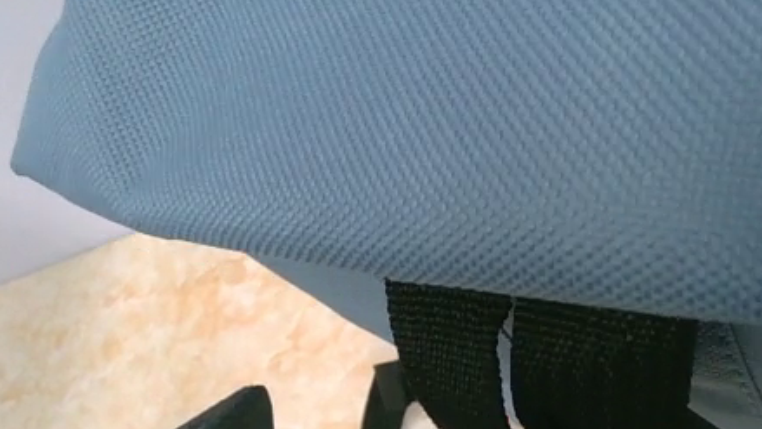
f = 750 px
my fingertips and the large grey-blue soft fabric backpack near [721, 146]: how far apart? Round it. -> around 9 cm
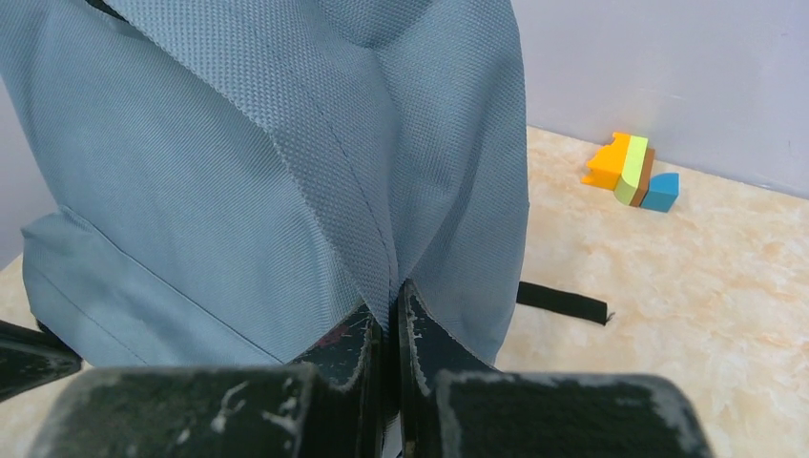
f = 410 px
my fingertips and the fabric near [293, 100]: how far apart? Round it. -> around 8 cm
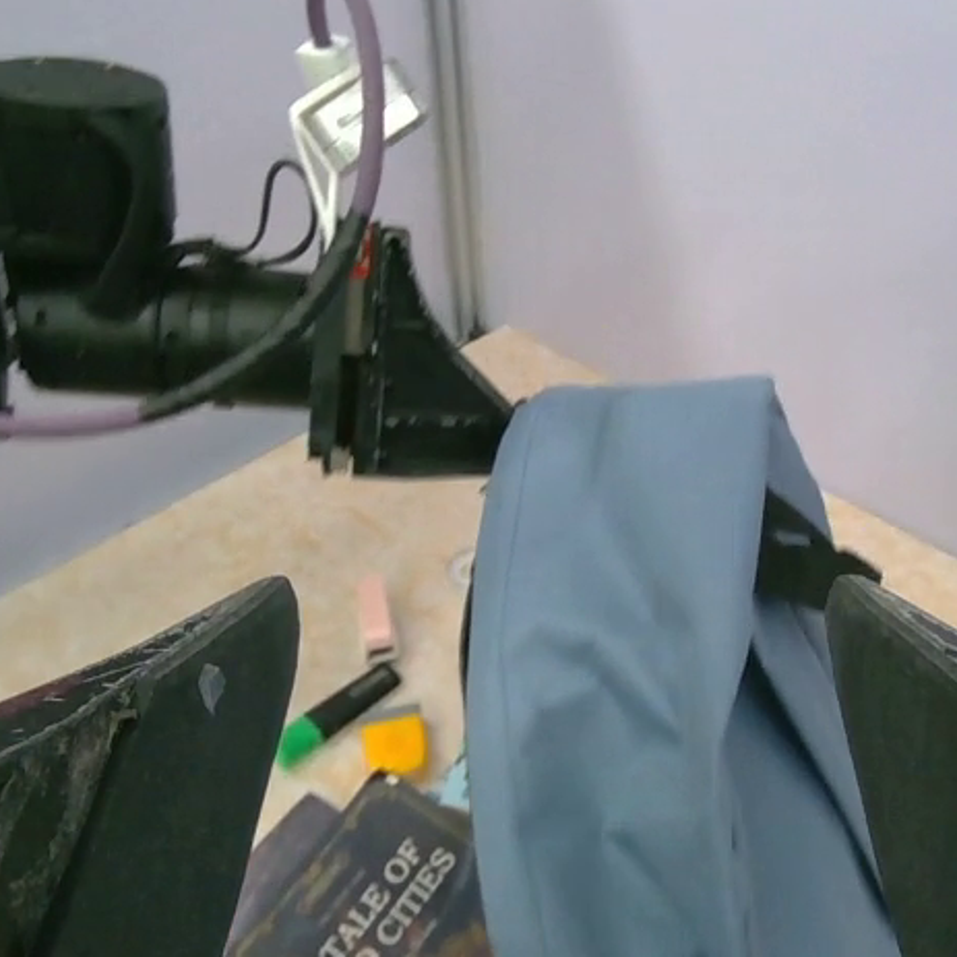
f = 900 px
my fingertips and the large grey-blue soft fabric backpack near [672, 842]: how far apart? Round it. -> around 15 cm
